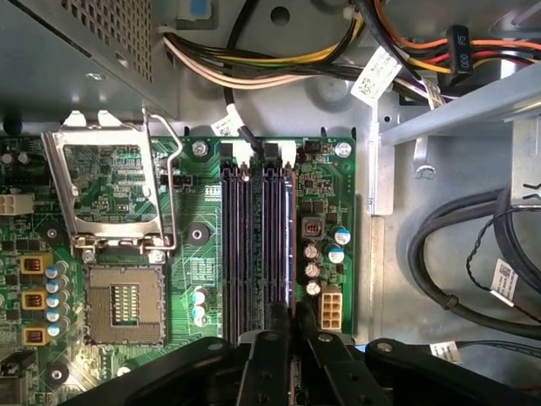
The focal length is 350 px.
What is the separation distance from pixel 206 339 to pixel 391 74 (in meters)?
0.13

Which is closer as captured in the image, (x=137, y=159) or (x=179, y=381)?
(x=179, y=381)

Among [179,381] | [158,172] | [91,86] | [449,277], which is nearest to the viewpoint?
[179,381]

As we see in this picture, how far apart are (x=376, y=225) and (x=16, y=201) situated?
0.18m

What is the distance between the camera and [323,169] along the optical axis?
0.573 ft

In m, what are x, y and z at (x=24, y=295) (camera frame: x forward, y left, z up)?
(0.167, 0.122, -0.046)

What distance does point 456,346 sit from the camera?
176mm

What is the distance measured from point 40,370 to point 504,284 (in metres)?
0.25

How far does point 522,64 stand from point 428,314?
135mm

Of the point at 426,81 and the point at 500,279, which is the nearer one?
the point at 426,81

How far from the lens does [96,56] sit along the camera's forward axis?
0.308 ft

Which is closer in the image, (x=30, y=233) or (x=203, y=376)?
(x=203, y=376)

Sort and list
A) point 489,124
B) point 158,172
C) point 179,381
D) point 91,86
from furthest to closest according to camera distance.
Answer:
point 158,172 > point 489,124 > point 91,86 > point 179,381

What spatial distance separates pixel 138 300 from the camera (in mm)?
176

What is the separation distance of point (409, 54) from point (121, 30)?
0.374 ft

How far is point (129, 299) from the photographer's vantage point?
0.576ft

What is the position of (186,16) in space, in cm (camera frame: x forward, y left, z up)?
(17.8, 4.3, 9.7)

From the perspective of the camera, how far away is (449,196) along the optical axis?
0.19 metres

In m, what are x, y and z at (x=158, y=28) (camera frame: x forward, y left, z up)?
(0.149, 0.048, 0.076)

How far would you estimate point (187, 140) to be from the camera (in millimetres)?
172

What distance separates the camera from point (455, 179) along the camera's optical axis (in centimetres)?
18.9

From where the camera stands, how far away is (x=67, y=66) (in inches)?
3.77

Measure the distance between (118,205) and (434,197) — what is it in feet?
0.55
